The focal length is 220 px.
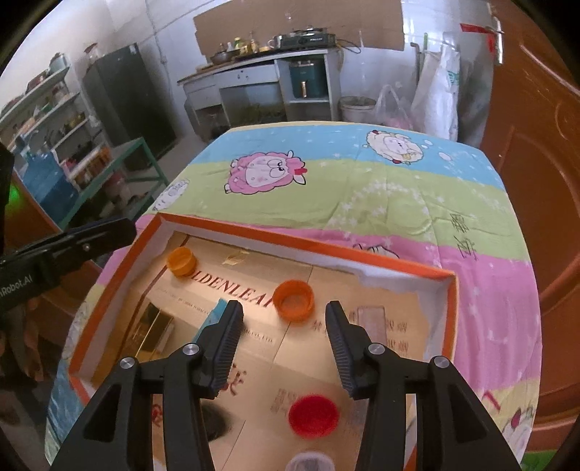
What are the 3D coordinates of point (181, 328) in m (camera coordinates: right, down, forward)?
(-0.091, 0.069, 0.170)

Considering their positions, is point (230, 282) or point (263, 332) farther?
point (230, 282)

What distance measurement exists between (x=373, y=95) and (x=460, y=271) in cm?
178.2

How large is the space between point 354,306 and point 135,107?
2.725 m

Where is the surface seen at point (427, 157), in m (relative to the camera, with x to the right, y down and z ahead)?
(0.209, -0.134, 0.263)

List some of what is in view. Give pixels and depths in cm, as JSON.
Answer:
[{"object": "yellow-orange plastic bottle cap", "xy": [181, 261], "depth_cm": 20.6}, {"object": "deeper orange plastic bottle cap", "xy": [293, 299], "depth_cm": 16.8}, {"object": "orange-rimmed shallow cardboard box", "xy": [304, 244], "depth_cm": 17.0}, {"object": "gold mirrored rectangular case", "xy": [154, 332], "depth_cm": 15.7}, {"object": "striped cartoon-sheep cloth", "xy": [381, 195], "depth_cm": 22.7}, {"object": "red round plastic lid", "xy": [313, 416], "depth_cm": 10.7}]

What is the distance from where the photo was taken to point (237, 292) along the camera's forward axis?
0.183 m

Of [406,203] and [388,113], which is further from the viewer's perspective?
[388,113]

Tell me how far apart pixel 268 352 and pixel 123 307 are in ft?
0.569

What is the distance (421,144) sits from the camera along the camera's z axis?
0.935ft

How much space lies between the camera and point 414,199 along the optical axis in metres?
0.216

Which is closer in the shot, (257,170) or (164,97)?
(257,170)

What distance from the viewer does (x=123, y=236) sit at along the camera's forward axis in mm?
118

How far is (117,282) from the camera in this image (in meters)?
0.192

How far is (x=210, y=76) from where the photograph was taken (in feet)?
4.006

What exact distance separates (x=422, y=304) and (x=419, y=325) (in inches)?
0.66

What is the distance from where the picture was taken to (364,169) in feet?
0.850

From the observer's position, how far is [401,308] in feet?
0.480
